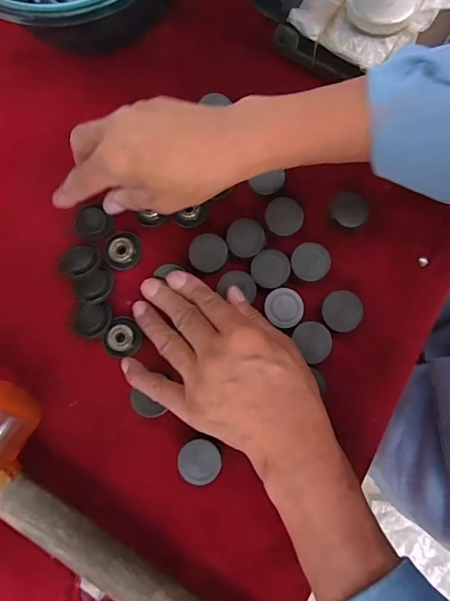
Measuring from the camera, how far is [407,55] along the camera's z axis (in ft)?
0.759

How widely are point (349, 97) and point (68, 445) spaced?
12.83 inches

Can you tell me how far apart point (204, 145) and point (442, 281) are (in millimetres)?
220

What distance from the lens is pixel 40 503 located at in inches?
12.96

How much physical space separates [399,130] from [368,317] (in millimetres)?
148

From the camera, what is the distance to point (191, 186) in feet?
0.874

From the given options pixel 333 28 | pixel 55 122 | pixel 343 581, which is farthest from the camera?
pixel 55 122

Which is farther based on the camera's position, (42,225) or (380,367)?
(42,225)

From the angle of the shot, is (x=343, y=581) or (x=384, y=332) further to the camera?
(x=384, y=332)

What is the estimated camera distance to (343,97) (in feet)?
0.817

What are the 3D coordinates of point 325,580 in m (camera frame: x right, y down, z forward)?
(0.060, 0.160, 0.269)

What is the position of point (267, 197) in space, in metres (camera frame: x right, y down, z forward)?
(0.036, -0.088, 0.345)

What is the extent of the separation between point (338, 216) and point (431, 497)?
0.297 m

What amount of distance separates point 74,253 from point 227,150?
6.95 inches

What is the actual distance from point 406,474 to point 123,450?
29.0cm

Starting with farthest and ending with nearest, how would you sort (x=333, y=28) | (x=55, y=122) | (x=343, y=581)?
(x=55, y=122) → (x=333, y=28) → (x=343, y=581)

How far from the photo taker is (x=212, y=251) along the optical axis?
35.1 centimetres

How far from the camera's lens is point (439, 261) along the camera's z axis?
33.1 centimetres

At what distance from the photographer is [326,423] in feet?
0.933

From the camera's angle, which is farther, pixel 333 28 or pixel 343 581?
pixel 333 28

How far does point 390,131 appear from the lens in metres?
0.246

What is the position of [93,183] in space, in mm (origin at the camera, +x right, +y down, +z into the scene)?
(-87, -80, 284)

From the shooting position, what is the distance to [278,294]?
341 mm
